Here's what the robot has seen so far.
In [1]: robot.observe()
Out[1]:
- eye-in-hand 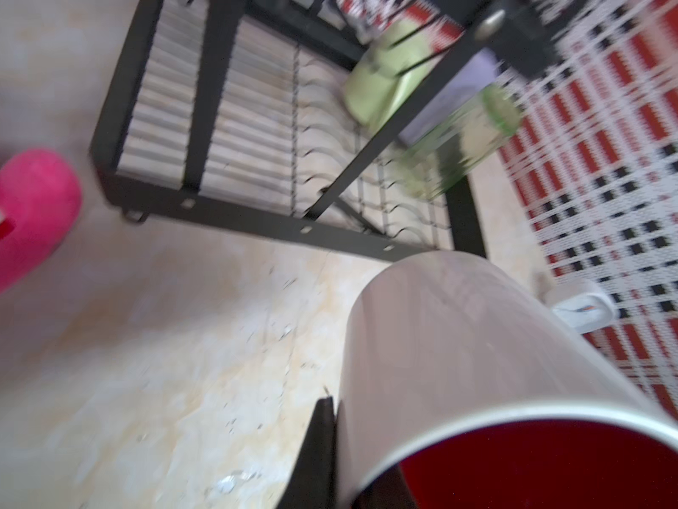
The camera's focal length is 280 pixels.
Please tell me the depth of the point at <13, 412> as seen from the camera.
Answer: 17.7 cm
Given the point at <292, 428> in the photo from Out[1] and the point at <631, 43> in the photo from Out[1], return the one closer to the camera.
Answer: the point at <292, 428> in the photo from Out[1]
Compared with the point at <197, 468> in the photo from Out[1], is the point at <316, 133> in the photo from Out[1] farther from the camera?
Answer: yes
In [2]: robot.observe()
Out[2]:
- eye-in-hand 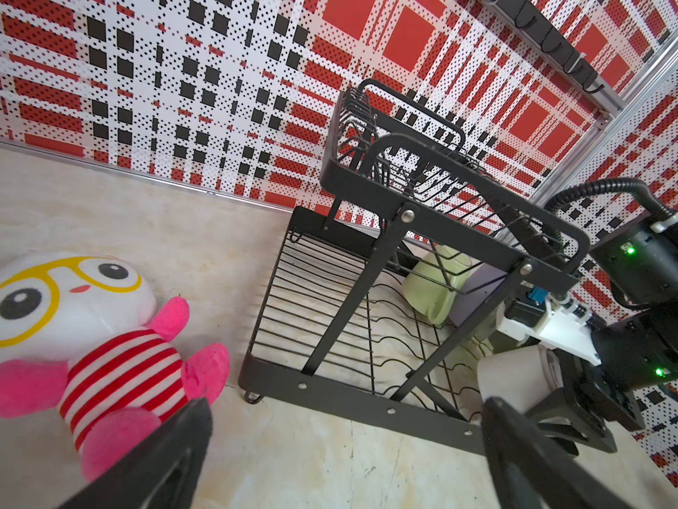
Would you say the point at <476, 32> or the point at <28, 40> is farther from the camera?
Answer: the point at <476, 32>
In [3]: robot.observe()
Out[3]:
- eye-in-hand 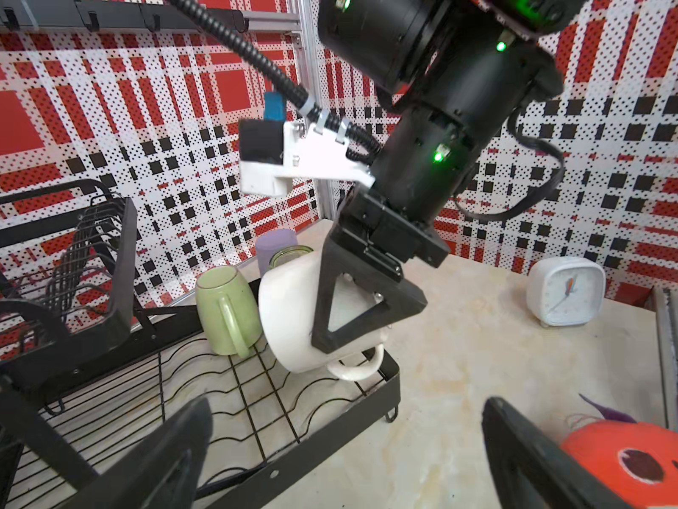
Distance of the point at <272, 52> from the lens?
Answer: 64.8 cm
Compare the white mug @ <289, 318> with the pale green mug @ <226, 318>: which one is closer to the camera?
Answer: the white mug
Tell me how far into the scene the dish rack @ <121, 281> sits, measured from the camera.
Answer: 19.4 cm
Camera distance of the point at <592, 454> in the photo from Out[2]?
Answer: 45.4 cm
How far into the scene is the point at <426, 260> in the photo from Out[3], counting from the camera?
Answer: 17.3 cm
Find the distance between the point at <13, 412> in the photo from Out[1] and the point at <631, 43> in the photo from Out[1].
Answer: 93.0 cm
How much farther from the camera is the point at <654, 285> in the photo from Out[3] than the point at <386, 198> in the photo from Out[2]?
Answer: 29.5 cm
